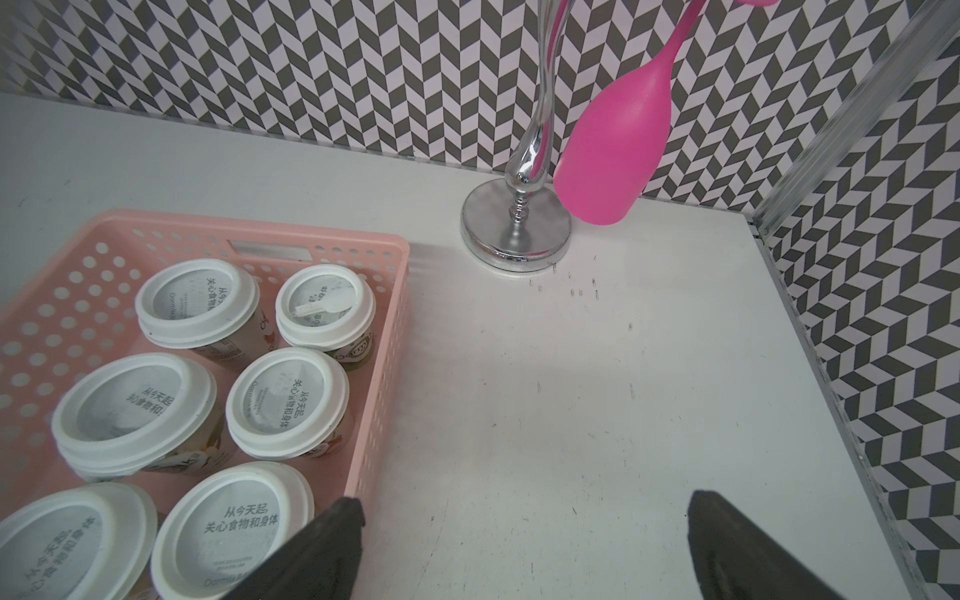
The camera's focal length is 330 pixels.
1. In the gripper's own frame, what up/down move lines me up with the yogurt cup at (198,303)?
down: 21 mm
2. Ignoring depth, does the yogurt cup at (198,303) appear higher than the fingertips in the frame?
yes
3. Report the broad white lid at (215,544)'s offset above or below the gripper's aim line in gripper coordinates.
down: 104 mm
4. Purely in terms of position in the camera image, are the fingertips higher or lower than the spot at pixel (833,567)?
higher
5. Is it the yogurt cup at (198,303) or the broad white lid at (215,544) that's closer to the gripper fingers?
the broad white lid
